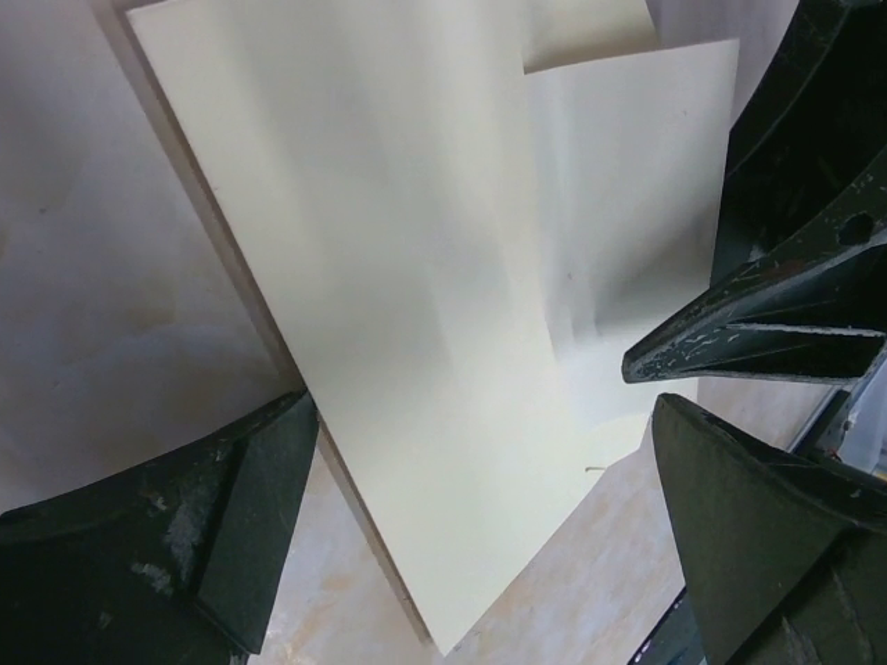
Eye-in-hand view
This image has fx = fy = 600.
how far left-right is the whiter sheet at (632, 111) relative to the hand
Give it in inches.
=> 1.8 in to the right.
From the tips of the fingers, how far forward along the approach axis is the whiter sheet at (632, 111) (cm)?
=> Approximately 8.1 cm.
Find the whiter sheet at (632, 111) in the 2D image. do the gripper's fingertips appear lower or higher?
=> Lower.
